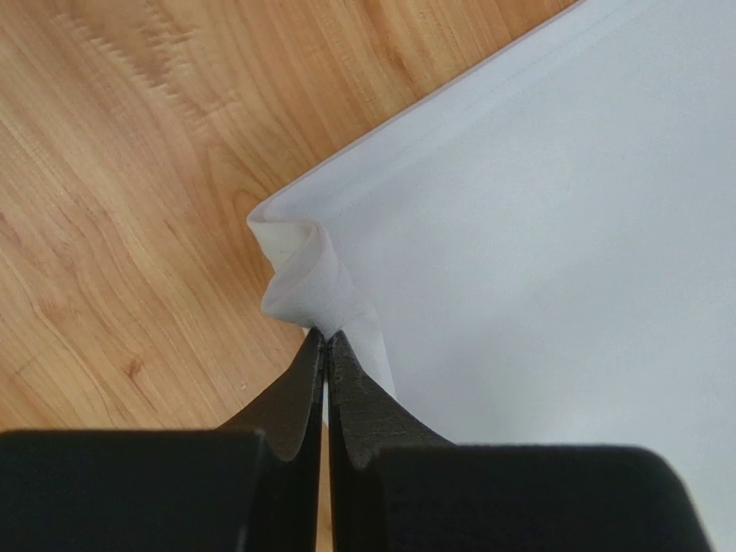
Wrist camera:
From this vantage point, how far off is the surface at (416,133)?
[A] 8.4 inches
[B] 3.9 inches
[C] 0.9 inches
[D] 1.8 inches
[A] 8.4 inches
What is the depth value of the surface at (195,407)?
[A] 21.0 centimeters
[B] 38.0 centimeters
[A] 21.0 centimeters
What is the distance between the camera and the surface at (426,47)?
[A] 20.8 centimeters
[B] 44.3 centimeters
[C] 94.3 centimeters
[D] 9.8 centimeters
[A] 20.8 centimeters
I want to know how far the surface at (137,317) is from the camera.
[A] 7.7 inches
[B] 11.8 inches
[A] 7.7 inches
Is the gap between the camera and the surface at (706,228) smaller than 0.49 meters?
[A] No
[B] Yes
[B] Yes
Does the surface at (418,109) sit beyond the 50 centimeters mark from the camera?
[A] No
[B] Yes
[A] No
